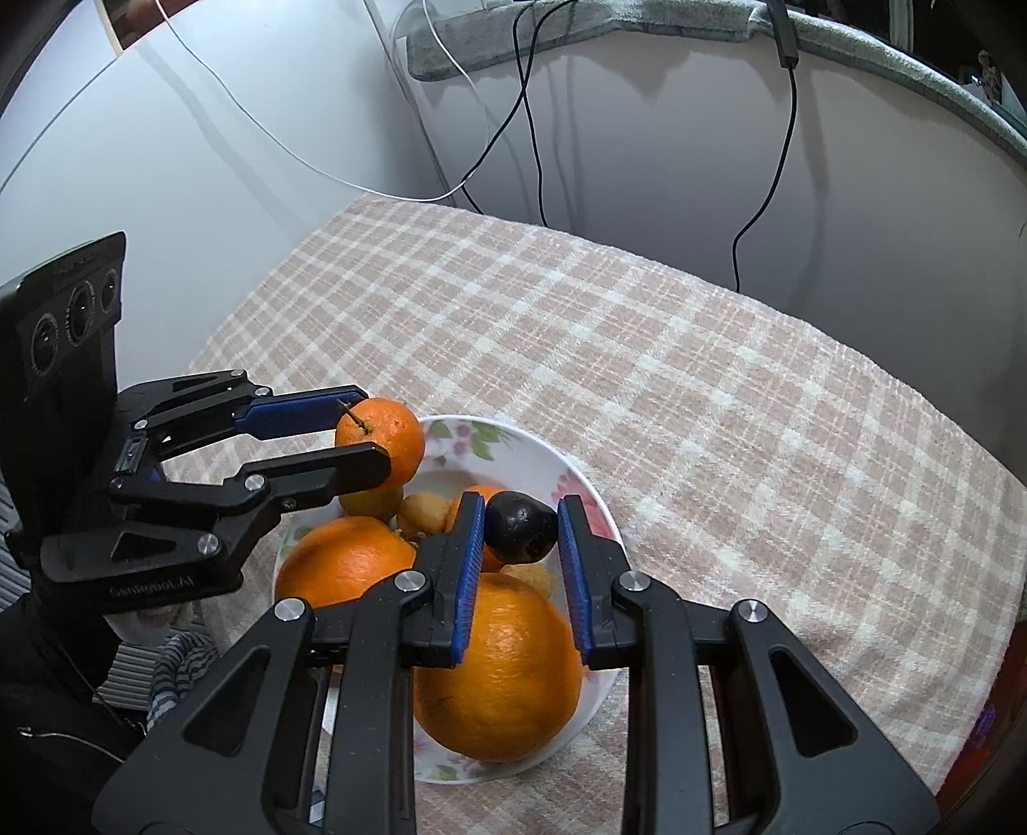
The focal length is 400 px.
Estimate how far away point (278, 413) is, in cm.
14.4
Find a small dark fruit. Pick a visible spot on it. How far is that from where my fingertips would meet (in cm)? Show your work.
Where the fingertips would meet: pixel (519, 514), depth ≈ 12.9 cm
Small dark fruit: pixel (520, 525), depth ≈ 11.5 cm
Ahead = object depth − fingertip depth = 11.5 − 12.9 = -1.4 cm
Right of the fingertips ≈ 0.0 cm
Down from the fingertips ≈ 0.0 cm
Straight-line distance = √(ahead² + right² + down²) = √((-1.4)² + 0.0² + 0.0²) = 1.4 cm
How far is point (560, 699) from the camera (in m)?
0.093
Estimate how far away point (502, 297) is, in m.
0.283
